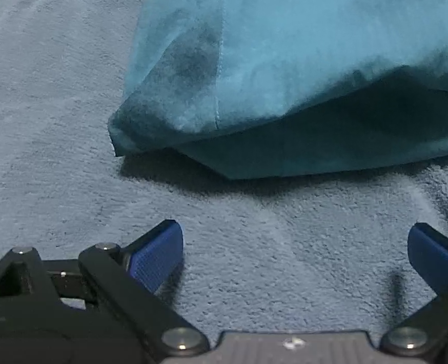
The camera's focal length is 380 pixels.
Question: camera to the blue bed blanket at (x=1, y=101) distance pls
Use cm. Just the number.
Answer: 24.5

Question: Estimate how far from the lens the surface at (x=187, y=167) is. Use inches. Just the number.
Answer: 7.9

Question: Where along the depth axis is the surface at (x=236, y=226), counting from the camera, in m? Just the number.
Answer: 0.182

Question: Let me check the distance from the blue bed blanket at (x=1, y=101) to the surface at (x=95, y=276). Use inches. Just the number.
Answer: 8.8

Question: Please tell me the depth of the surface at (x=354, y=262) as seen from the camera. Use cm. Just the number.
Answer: 16.5

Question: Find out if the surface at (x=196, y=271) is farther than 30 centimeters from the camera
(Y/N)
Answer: N

